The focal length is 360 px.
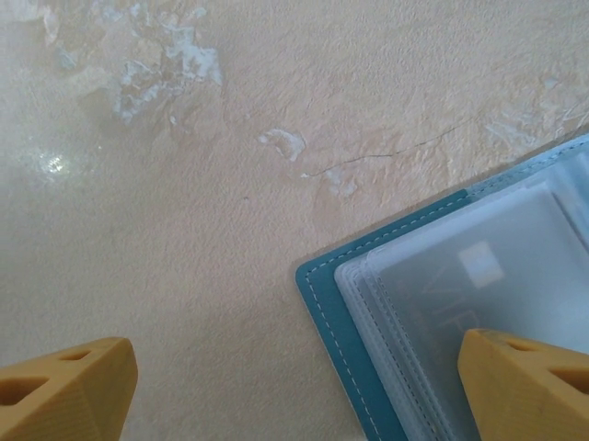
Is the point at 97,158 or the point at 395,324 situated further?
the point at 97,158

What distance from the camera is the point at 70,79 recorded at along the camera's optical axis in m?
0.13

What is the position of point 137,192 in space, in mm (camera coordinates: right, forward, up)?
(-54, 125, 9)

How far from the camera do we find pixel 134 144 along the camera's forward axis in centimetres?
12.7

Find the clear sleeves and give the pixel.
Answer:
(479,277)

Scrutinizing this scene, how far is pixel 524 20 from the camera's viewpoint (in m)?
0.11

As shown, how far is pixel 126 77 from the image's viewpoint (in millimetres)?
129

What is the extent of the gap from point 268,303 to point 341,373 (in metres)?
0.03

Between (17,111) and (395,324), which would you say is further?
(17,111)

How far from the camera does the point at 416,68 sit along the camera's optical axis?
11.4 centimetres

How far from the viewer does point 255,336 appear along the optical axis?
11.5 centimetres

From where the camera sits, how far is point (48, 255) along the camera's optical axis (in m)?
0.13

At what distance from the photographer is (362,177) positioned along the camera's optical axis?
0.11m

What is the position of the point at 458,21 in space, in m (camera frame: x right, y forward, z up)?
(0.054, 0.114, 0.063)

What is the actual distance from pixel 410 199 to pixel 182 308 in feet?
0.27

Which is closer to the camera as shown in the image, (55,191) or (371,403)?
(371,403)

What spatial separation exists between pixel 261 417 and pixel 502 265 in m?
0.09

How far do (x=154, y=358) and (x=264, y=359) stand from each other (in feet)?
0.12
